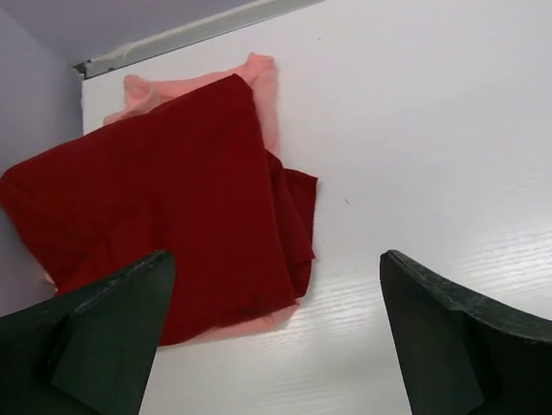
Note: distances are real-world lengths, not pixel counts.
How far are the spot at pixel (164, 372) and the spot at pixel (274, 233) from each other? 17.4 centimeters.
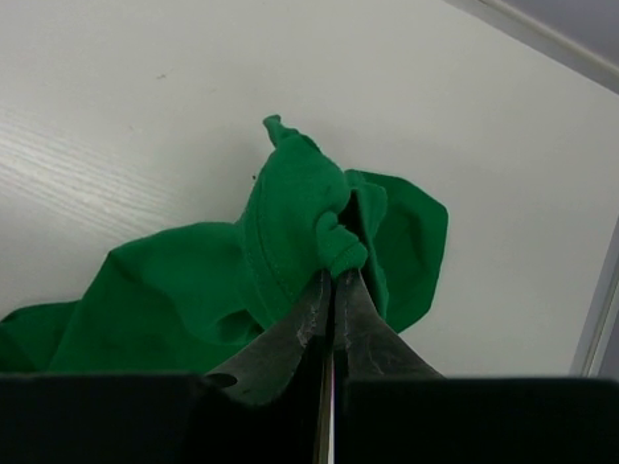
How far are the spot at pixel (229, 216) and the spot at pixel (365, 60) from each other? 19.3 centimeters.
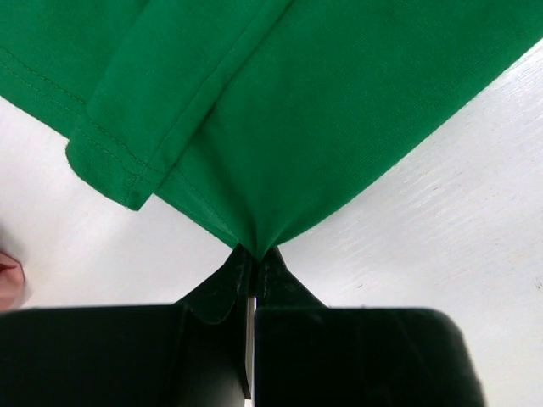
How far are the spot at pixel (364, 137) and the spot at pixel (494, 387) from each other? 17.7 centimeters.
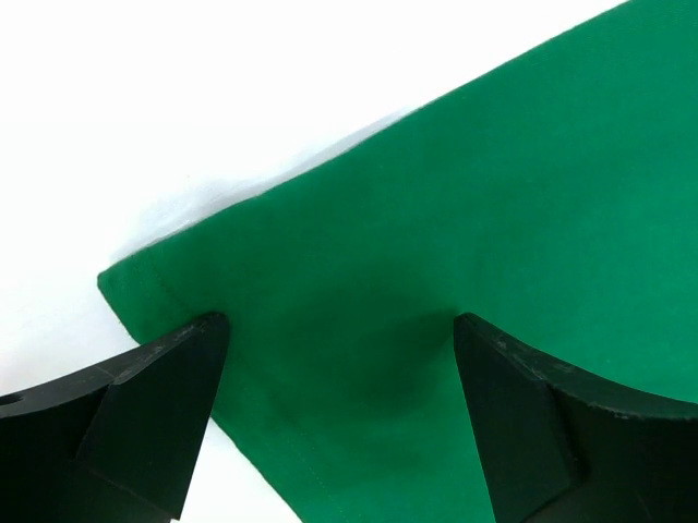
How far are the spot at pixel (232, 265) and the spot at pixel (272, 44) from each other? 7.1 centimeters.
